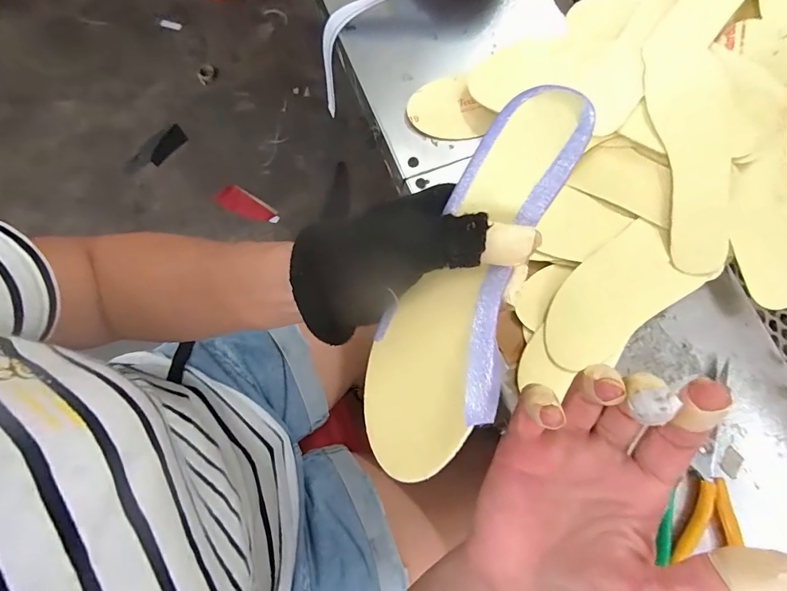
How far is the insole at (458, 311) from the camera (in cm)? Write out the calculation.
Endpoints: (538, 86), (400, 482)
Real span ≈ 19.8 cm
Apparent span = √((538 - 400)² + (482 - 86)²) = 419 px
Focal length ≈ 410 px
Distance = focal length · real span / apparent span = 410 · 19.8 / 419 = 19.4 cm
